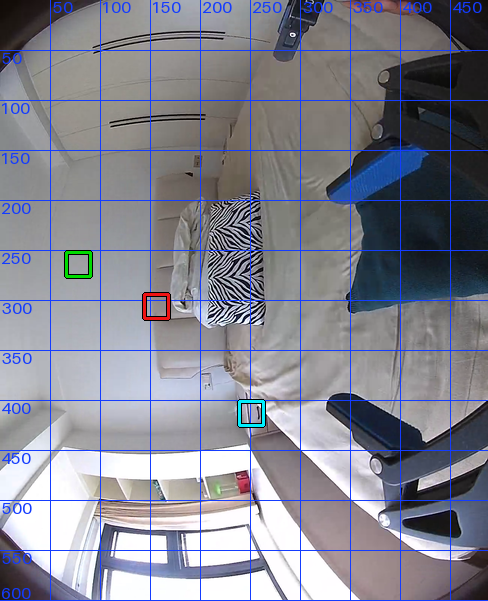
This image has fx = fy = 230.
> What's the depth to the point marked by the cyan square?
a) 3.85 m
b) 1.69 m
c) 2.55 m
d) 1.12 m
b)
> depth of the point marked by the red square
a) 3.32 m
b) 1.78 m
b)
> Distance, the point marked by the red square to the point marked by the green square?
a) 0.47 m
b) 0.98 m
b)
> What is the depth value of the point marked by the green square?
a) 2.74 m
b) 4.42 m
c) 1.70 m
c)
